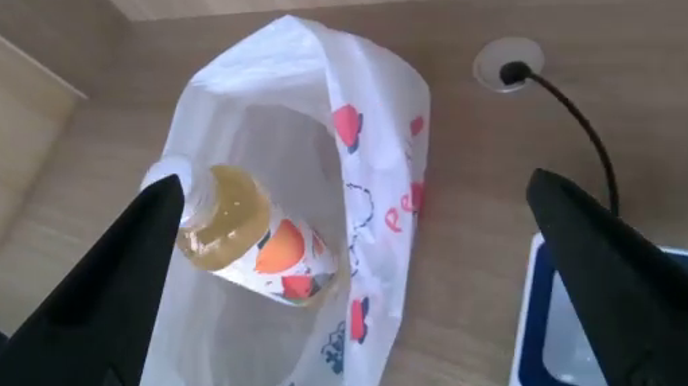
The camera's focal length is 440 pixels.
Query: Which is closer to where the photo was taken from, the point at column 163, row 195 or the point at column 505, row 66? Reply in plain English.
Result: The point at column 163, row 195 is the nearer one.
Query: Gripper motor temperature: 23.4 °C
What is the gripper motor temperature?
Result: 23.4 °C
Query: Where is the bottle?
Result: The bottle is in the white plastic bag.
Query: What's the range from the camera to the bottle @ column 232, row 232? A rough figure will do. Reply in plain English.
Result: About 252 millimeters from the camera.
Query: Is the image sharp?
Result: No, it's somewhat blurry.
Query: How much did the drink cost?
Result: I can't tell the drink's price from the photo.
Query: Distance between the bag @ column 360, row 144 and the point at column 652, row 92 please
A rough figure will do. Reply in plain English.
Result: Somewhere around 233 millimeters.
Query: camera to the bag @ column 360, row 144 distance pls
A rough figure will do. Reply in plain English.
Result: It's 290 millimeters away.
